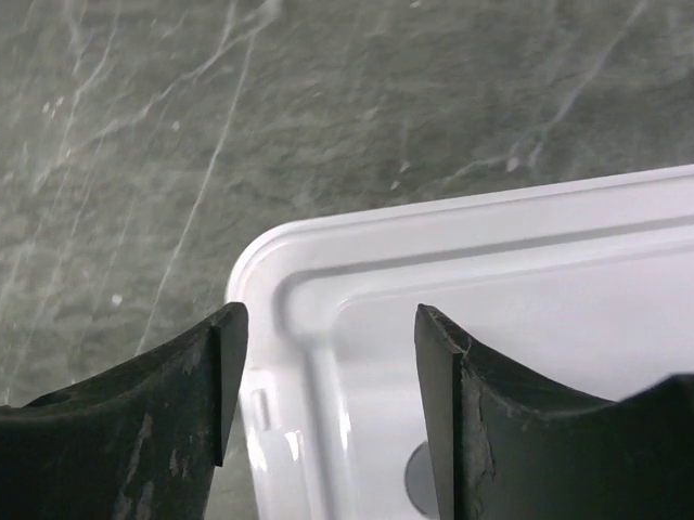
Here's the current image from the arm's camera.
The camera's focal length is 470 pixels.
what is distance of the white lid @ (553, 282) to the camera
Approx. 18.3 cm.
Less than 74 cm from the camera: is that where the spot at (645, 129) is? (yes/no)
Yes.
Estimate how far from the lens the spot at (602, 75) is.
Approx. 33.6 cm.
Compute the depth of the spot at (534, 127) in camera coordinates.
Approx. 33.7 cm.
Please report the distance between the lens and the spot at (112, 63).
Approx. 33.2 cm.
